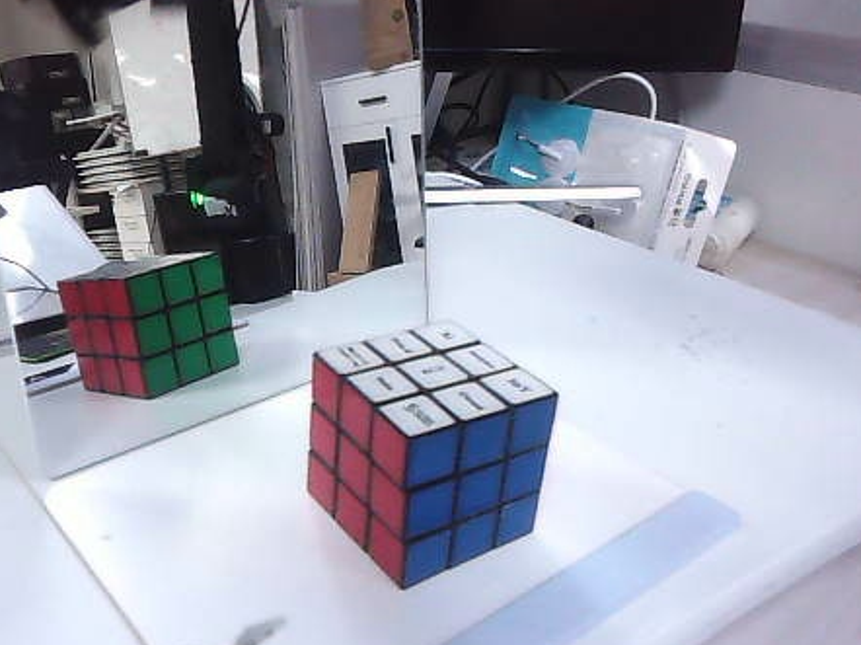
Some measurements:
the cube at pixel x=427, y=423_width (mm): 77
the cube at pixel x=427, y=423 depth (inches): 10
